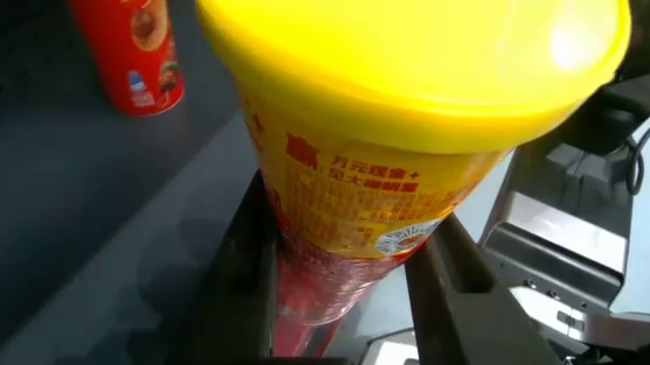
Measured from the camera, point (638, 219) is 0.461 m away.
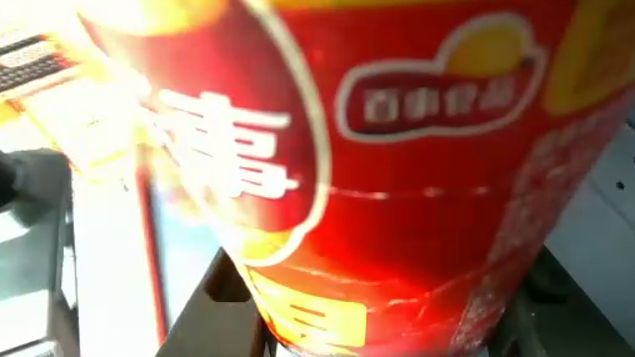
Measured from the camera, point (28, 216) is 0.452 m away.
